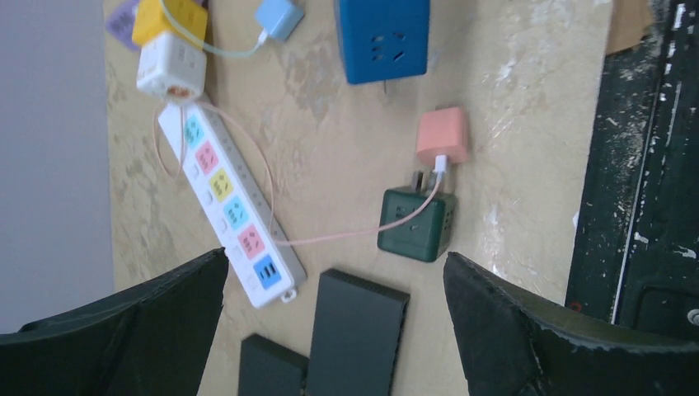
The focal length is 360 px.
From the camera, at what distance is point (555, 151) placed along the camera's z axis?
30.3cm

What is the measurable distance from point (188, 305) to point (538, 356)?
0.098 m

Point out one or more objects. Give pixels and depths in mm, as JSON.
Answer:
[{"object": "pink plug", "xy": [443, 136], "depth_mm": 309}, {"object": "green cube socket", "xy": [416, 224], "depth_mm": 307}]

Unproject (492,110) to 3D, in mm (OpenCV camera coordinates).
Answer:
(126, -83, 323)

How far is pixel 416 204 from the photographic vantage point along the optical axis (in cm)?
30.5

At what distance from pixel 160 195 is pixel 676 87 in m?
0.629

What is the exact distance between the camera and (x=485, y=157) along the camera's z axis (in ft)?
1.082

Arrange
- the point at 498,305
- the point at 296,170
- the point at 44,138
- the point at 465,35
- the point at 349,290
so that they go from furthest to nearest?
the point at 44,138, the point at 296,170, the point at 349,290, the point at 465,35, the point at 498,305

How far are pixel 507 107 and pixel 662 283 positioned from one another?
0.619 ft

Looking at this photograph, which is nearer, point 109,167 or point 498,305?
point 498,305

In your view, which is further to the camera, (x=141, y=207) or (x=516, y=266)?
(x=141, y=207)

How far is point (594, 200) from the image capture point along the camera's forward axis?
305mm

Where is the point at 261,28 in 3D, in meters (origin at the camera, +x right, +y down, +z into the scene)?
(-0.115, -0.211, 0.432)

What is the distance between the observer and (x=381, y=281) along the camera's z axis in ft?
1.290

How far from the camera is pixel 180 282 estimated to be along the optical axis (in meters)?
0.105

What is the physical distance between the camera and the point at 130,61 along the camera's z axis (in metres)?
0.557

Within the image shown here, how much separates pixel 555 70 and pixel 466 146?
0.095 meters

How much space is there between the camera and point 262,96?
1.451ft
